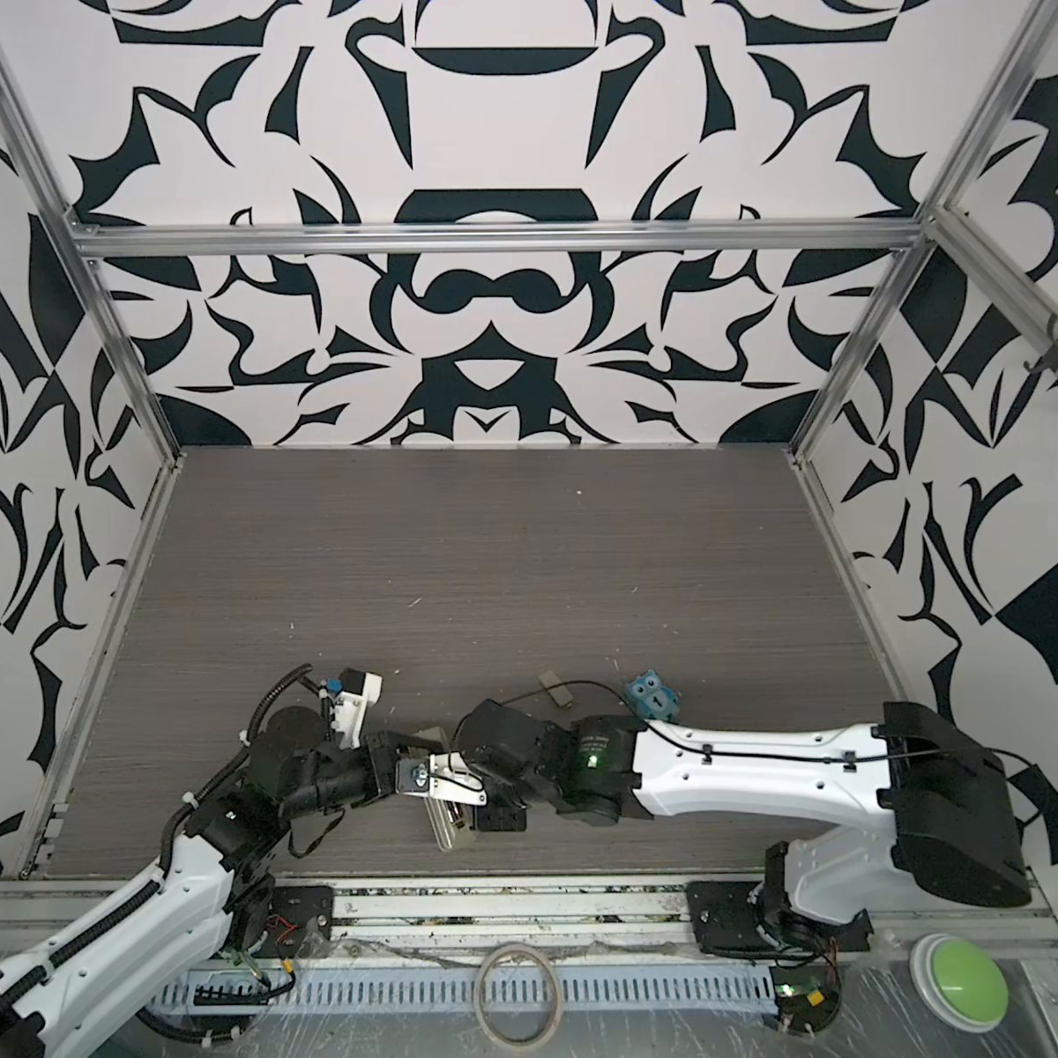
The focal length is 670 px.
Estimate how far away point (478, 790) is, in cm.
64.4
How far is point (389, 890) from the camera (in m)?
0.787
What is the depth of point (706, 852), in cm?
80.8
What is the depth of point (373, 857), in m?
0.803
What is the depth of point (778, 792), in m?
0.475
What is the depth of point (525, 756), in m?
0.576
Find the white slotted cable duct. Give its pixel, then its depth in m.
(683, 987), 0.721 m
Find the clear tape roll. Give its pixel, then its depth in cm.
(558, 998), 69.4 cm
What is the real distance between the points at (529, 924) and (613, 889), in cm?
10.8
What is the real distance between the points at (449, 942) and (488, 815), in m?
0.192
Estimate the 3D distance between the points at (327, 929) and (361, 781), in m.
0.184
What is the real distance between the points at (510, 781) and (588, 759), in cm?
8.4
